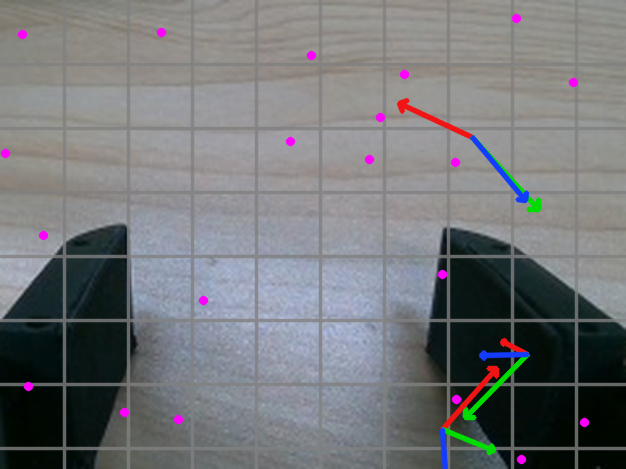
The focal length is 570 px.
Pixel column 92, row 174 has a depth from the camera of 12.1cm.
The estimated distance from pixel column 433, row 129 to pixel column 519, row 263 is 6.3cm.
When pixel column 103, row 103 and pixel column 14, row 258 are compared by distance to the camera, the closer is pixel column 14, row 258.
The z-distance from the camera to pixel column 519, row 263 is 8.3cm.
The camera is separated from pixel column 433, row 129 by 14.0cm.
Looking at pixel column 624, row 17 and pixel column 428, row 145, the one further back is pixel column 624, row 17.
